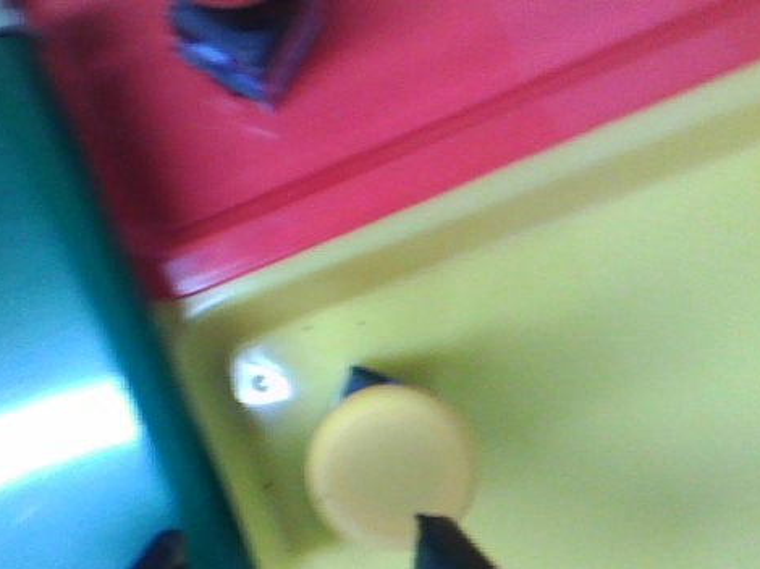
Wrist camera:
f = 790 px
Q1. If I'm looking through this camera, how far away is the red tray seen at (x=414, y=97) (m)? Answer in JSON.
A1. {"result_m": 0.25}

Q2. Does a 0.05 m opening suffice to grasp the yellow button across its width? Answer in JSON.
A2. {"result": true}

